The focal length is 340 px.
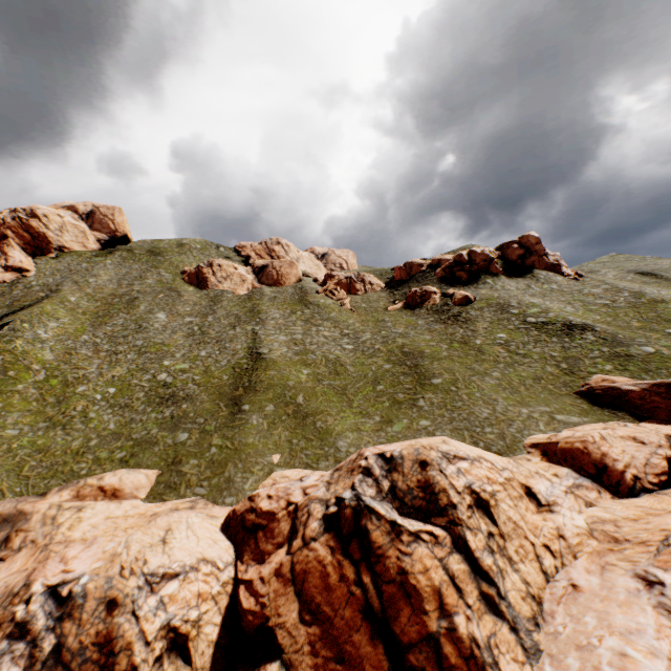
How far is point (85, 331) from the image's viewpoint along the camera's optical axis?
50.2m

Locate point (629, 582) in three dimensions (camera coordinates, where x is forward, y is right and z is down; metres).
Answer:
(14.71, 12.90, 10.83)

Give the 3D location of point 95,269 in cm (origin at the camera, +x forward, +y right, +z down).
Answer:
(7006, -5003, -1368)

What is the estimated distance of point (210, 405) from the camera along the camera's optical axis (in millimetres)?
36938

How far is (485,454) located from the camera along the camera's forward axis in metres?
21.7

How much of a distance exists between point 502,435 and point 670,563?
44.1ft

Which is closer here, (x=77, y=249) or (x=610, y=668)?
(x=610, y=668)

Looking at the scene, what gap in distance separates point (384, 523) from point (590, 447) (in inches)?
640

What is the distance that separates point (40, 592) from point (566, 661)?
22.0 meters

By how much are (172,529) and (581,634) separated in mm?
19801

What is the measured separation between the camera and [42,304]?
175 feet

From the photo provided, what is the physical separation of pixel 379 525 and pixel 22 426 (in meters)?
38.2

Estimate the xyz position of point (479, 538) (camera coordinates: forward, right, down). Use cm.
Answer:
(1630, 700, 985)

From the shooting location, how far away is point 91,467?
3048 centimetres

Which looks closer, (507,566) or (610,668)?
(610,668)

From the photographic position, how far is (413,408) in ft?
109

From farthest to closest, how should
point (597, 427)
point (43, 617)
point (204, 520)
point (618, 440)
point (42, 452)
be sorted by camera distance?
point (42, 452) → point (597, 427) → point (618, 440) → point (204, 520) → point (43, 617)

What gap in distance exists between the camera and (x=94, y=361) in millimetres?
45375

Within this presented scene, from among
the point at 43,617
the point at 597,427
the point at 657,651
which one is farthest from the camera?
the point at 597,427

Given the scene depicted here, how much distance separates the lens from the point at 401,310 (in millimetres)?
59531

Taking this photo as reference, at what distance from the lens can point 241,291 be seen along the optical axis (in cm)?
6731

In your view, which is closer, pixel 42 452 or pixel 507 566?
pixel 507 566

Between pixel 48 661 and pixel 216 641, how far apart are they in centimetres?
670
